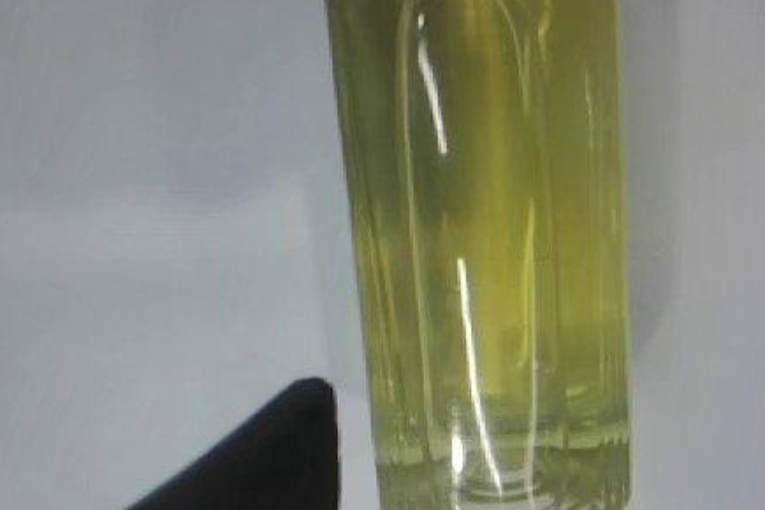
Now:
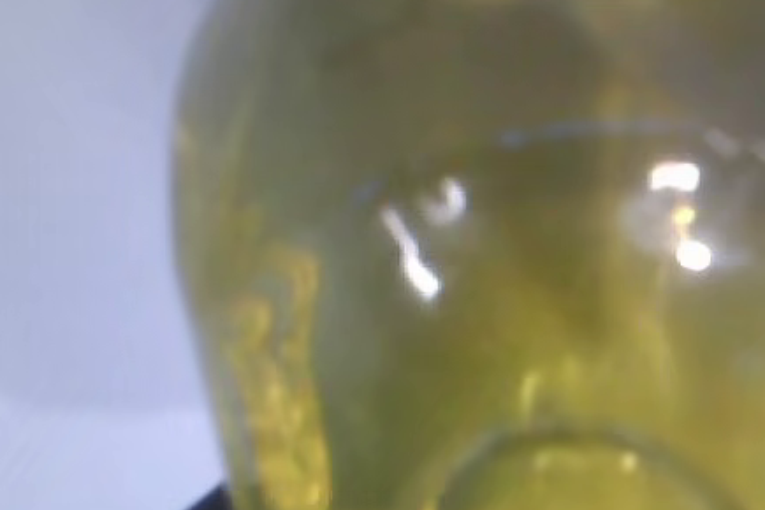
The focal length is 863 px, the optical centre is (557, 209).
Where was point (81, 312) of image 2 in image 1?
[248, 142]
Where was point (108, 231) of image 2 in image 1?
[268, 93]
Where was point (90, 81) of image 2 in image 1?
[269, 10]
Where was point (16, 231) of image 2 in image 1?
[221, 93]
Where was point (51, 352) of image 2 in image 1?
[229, 168]
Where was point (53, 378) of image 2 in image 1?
[227, 185]
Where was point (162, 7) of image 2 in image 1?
out of view
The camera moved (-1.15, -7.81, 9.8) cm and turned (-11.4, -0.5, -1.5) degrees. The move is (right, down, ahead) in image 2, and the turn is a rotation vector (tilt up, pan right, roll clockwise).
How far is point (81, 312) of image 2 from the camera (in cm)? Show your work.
In image 1: (248, 142)
Lens distortion: small
Without the rotation = (248, 142) rotated by (11.4, 0.5, 1.5) degrees = (249, -44)
Disparity in y = -44 − 312 = -356 px
Pixels from centre = -44 − 209 = -253 px
Depth = (focal length × move down − pixels from centre × move ahead) / disparity = (863 × (-7.81) − (-253) × 9.8) / (-356) = (-6740.03 − (-2479.4)) / (-356) = -4260.63 / (-356) = 12.0 cm
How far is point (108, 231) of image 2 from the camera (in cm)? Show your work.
In image 1: (268, 93)
Lens distortion: small
Without the rotation = (268, 93) rotated by (11.4, 0.5, 1.5) degrees = (268, -96)
Disparity in y = -96 − 231 = -327 px
Pixels from centre = -96 − 209 = -305 px
Depth = (focal length × move down − pixels from centre × move ahead) / disparity = (863 × (-7.81) − (-305) × 9.8) / (-327) = (-6740.03 − (-2989)) / (-327) = -3751.03 / (-327) = 11.5 cm
